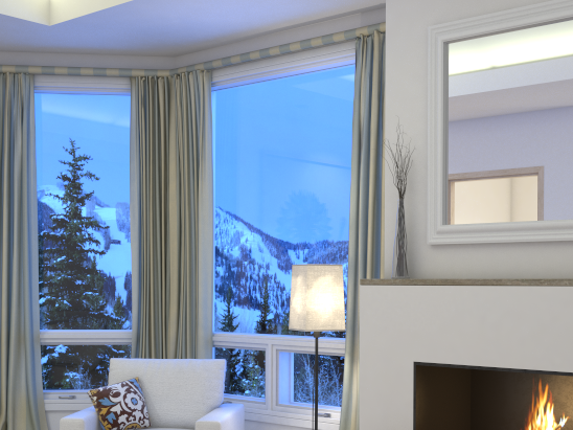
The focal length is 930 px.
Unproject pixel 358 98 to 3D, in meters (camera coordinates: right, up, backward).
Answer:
(0.36, 0.58, -4.71)

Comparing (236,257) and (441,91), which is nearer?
(441,91)

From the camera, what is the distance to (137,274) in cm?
563

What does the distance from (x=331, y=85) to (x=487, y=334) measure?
189cm

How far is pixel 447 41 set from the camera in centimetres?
397

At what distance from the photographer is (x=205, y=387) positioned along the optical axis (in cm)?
484

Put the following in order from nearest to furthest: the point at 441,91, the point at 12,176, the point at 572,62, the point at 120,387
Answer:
the point at 572,62, the point at 441,91, the point at 120,387, the point at 12,176

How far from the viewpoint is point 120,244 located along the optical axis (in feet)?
18.9

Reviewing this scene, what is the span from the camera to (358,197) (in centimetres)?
469

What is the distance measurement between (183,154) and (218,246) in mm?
589

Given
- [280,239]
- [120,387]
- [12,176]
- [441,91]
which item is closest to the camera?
[441,91]

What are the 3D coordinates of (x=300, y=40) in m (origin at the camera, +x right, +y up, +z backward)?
(0.08, 0.94, -5.11)

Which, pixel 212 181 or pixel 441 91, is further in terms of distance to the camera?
pixel 212 181

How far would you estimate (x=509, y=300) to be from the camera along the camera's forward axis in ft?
11.8

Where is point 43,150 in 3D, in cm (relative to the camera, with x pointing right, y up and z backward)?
(-149, 39, -578)

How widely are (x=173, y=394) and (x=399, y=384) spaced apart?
1426mm

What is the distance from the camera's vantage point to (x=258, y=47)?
5318 mm

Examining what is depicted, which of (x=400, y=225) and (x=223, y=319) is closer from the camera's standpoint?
(x=400, y=225)

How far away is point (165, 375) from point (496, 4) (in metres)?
2.49

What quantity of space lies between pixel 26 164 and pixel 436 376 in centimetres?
290

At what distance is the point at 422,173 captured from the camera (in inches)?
159

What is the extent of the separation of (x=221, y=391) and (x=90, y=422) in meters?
0.70

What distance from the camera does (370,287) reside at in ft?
13.4
